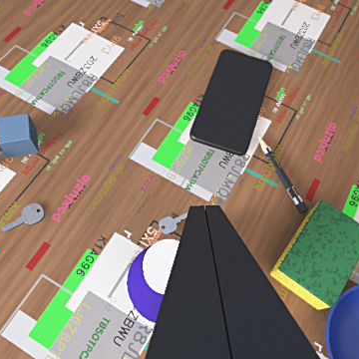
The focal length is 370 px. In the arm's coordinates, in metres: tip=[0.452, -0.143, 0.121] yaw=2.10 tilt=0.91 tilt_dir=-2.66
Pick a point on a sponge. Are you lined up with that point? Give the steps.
Sponge: pixel (322, 255)
Going straight down, the gripper lands at: (189, 257)
Offset right in the image ≈ 0.146 m
Offset up in the image ≈ 0.034 m
Image right, in the arm's axes = (cos(yaw), sin(yaw)) = (cos(2.10), sin(2.10)) = (-0.505, 0.863)
Image up, in the arm's axes = (-sin(yaw), cos(yaw)) = (-0.863, -0.505)
Move = offset right · image right + offset up · image up = 0.146 · (-0.505, 0.863) + 0.034 · (-0.863, -0.505) = (-0.103, 0.109) m
New position = tip + move = (0.452, -0.143) + (-0.103, 0.109) = (0.349, -0.034) m
Distance to move = √((-0.103)² + 0.109²) = 0.150 m
Lined up (within 0.02 m)? 0.150 ≥ 0.02, so no
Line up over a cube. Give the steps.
Cube: pixel (17, 135)
Going straight down, the gripper lands at: (189, 257)
Offset right in the image ≈ -0.175 m
Offset up in the image ≈ 0.168 m
Image right, in the arm's axes = (cos(yaw), sin(yaw)) = (cos(2.10), sin(2.10)) = (-0.505, 0.863)
Image up, in the arm's axes = (-sin(yaw), cos(yaw)) = (-0.863, -0.505)
Move = offset right · image right + offset up · image up = -0.175 · (-0.505, 0.863) + 0.168 · (-0.863, -0.505) = (-0.057, -0.236) m
New position = tip + move = (0.452, -0.143) + (-0.057, -0.236) = (0.395, -0.379) m
Distance to move = √((-0.057)² + (-0.236)²) = 0.243 m
Lined up already (within 0.02 m)? 0.243 ≥ 0.02, so no
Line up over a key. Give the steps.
Key: pixel (170, 223)
Going straight down, the gripper lands at: (189, 257)
Offset right in the image ≈ -0.004 m
Offset up in the image ≈ 0.078 m
Image right, in the arm's axes = (cos(yaw), sin(yaw)) = (cos(2.10), sin(2.10)) = (-0.505, 0.863)
Image up, in the arm's axes = (-sin(yaw), cos(yaw)) = (-0.863, -0.505)
Move = offset right · image right + offset up · image up = -0.004 · (-0.505, 0.863) + 0.078 · (-0.863, -0.505) = (-0.065, -0.043) m
New position = tip + move = (0.452, -0.143) + (-0.065, -0.043) = (0.387, -0.186) m
Distance to move = √((-0.065)² + (-0.043)²) = 0.078 m
Lined up already (within 0.02 m)? 0.078 ≥ 0.02, so no
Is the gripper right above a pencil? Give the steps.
Pencil: pixel (283, 177)
Going straight down, the gripper lands at: (189, 257)
Offset right in the image ≈ 0.128 m
Offset up in the image ≈ 0.131 m
Image right, in the arm's axes = (cos(yaw), sin(yaw)) = (cos(2.10), sin(2.10)) = (-0.505, 0.863)
Image up, in the arm's axes = (-sin(yaw), cos(yaw)) = (-0.863, -0.505)
Move = offset right · image right + offset up · image up = 0.128 · (-0.505, 0.863) + 0.131 · (-0.863, -0.505) = (-0.178, 0.044) m
New position = tip + move = (0.452, -0.143) + (-0.178, 0.044) = (0.274, -0.099) m
Distance to move = √((-0.178)² + 0.044²) = 0.183 m
Lined up (within 0.02 m)? 0.183 ≥ 0.02, so no
